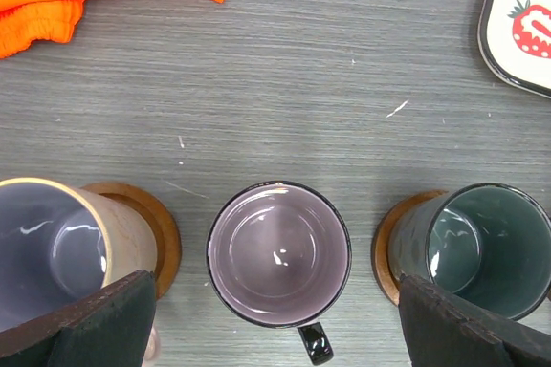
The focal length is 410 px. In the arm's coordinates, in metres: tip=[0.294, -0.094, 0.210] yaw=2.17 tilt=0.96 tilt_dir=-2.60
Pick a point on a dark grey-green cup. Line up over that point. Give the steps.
Dark grey-green cup: pixel (473, 240)
Where the gripper would land: (258, 273)
Error right in the image ≈ 0.181 m
Error up in the image ≈ 0.028 m
Image right, in the arm's axes = (cos(yaw), sin(yaw)) = (cos(2.17), sin(2.17)) = (-0.564, 0.826)
Image up, in the arm's axes = (-sin(yaw), cos(yaw)) = (-0.826, -0.564)
Move = error right × image right + error up × image up = 0.181 × (-0.564, 0.826) + 0.028 × (-0.826, -0.564) = (-0.125, 0.134) m
New position = tip + move = (0.294, -0.094) + (-0.125, 0.134) = (0.169, 0.040) m
Length of the move = √((-0.125)² + 0.134²) = 0.183 m
Lined up to begin with (within 0.02 m)? 0.183 ≥ 0.02, so no
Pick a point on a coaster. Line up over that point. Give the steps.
Coaster: pixel (168, 256)
Where the gripper would land: (258, 273)
Error right in the image ≈ -0.071 m
Error up in the image ≈ 0.013 m
Image right, in the arm's axes = (cos(yaw), sin(yaw)) = (cos(2.17), sin(2.17)) = (-0.564, 0.826)
Image up, in the arm's axes = (-sin(yaw), cos(yaw)) = (-0.826, -0.564)
Move = error right × image right + error up × image up = -0.071 × (-0.564, 0.826) + 0.013 × (-0.826, -0.564) = (0.029, -0.066) m
New position = tip + move = (0.294, -0.094) + (0.029, -0.066) = (0.323, -0.160) m
Length of the move = √(0.029² + (-0.066)²) = 0.072 m
Lined up to begin with (within 0.02 m)? 0.072 ≥ 0.02, so no
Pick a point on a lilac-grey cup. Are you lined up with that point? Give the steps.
Lilac-grey cup: pixel (278, 247)
Where the gripper would land: (258, 273)
Error right in the image ≈ 0.017 m
Error up in the image ≈ 0.021 m
Image right, in the arm's axes = (cos(yaw), sin(yaw)) = (cos(2.17), sin(2.17)) = (-0.564, 0.826)
Image up, in the arm's axes = (-sin(yaw), cos(yaw)) = (-0.826, -0.564)
Move = error right × image right + error up × image up = 0.017 × (-0.564, 0.826) + 0.021 × (-0.826, -0.564) = (-0.027, 0.002) m
New position = tip + move = (0.294, -0.094) + (-0.027, 0.002) = (0.267, -0.092) m
Length of the move = √((-0.027)² + 0.002²) = 0.027 m
Lined up (within 0.02 m)? 0.027 ≥ 0.02, so no
